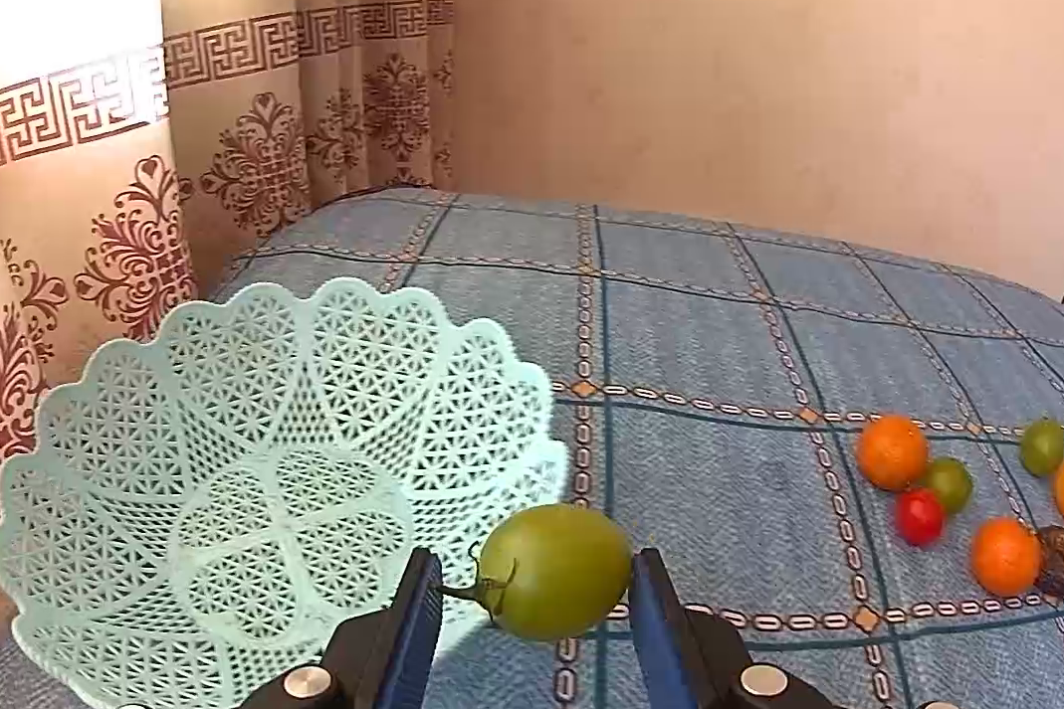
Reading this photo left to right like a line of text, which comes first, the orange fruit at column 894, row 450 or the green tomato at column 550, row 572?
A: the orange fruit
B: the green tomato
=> B: the green tomato
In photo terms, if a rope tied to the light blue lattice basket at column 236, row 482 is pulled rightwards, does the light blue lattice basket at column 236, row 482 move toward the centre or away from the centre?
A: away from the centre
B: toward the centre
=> B: toward the centre
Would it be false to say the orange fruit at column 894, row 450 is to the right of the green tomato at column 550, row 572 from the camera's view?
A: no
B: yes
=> A: no
